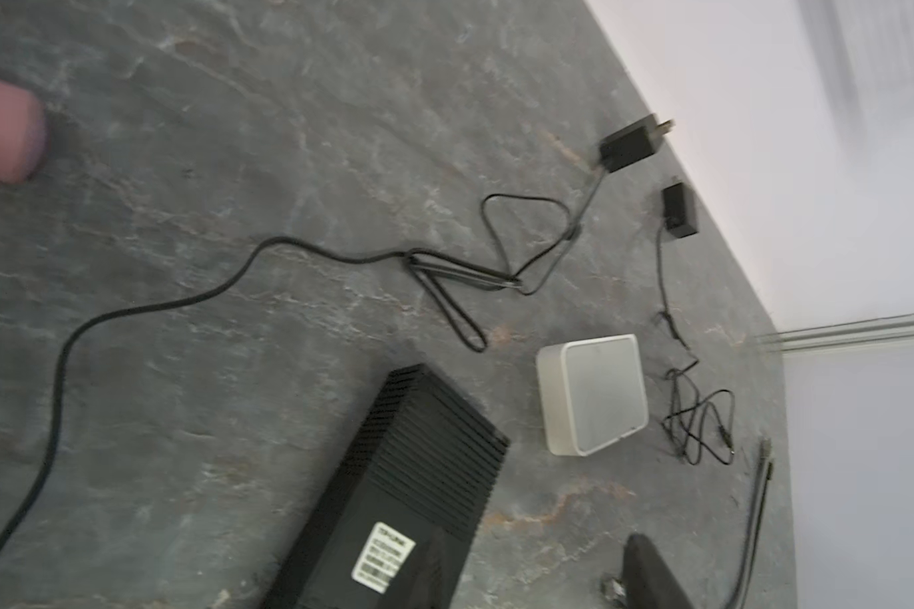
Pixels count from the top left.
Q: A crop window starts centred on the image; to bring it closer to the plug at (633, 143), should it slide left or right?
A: right
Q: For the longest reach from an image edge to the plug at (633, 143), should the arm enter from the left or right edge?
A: left
